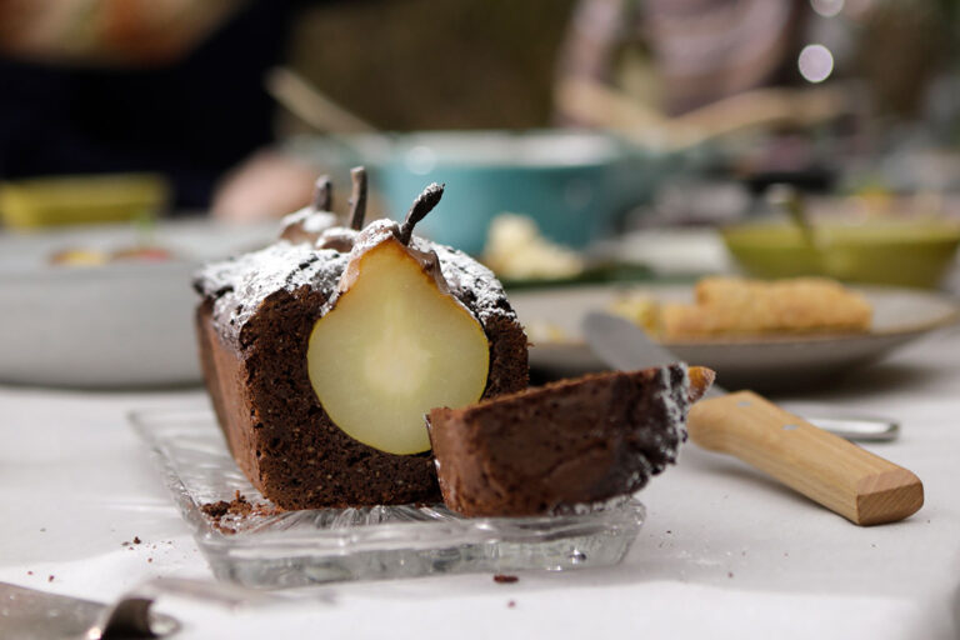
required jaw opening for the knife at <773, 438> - 1.0 in
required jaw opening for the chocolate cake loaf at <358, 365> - 4.5 in
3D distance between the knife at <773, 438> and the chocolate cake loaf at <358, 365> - 6.5 in
